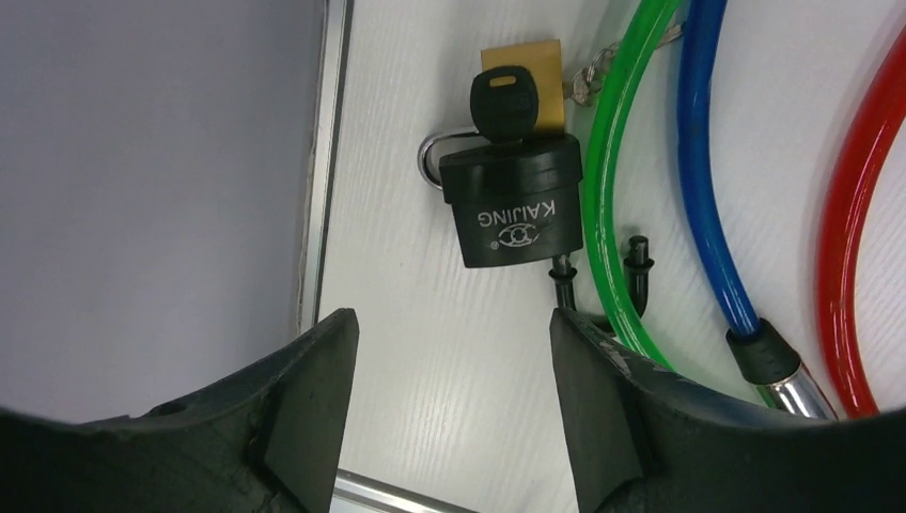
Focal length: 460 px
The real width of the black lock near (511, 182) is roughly 5.2 centimetres.
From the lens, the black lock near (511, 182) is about 18.3 centimetres away.
